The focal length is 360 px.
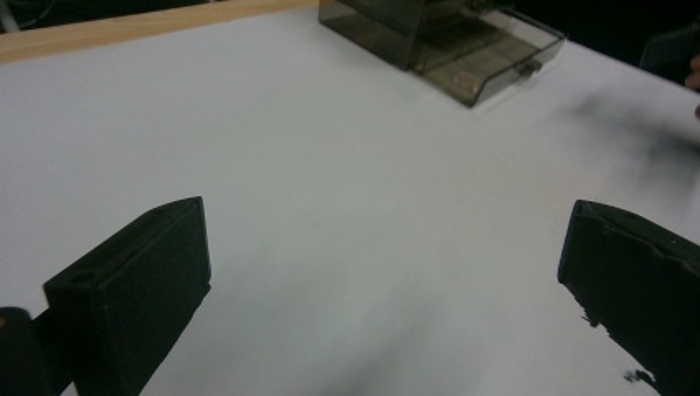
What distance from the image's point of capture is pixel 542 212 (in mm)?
257

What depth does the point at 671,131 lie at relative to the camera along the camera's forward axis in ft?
1.238

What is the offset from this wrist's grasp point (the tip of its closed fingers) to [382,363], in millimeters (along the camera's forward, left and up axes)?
(53, -5, -70)

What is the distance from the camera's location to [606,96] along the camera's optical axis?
0.408m

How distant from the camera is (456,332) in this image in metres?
0.183

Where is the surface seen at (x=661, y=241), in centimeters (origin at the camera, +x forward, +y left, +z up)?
(6.5, -5.7, -0.8)

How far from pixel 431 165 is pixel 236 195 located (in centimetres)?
14.2

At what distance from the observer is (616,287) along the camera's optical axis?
70 mm

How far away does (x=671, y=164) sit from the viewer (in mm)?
332

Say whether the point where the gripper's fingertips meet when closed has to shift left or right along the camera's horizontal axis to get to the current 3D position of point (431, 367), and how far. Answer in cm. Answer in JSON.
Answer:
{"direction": "right", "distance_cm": 2.9}

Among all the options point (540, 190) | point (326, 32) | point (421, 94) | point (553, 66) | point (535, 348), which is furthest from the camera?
point (553, 66)

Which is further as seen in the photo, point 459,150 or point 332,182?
point 459,150

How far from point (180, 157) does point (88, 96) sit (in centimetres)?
9.7

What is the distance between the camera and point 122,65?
0.294 metres

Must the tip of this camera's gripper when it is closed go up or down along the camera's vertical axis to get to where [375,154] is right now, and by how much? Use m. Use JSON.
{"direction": "up", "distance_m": 0.041}

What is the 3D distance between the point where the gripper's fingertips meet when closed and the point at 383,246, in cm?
10.2

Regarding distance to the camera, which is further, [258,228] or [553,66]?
[553,66]

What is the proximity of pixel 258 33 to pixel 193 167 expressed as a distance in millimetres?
206

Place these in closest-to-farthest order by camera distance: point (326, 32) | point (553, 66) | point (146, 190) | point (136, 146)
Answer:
1. point (146, 190)
2. point (136, 146)
3. point (326, 32)
4. point (553, 66)

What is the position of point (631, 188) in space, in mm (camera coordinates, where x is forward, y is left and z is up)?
(294, -233, 8)

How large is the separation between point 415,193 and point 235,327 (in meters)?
0.142

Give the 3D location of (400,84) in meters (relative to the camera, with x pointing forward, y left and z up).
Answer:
(0.347, -0.048, 0.110)

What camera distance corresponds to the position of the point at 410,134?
0.964 ft

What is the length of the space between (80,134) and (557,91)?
1.460 ft

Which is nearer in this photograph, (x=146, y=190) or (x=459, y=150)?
(x=146, y=190)

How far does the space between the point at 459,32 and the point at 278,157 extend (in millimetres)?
337

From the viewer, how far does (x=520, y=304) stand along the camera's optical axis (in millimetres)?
201
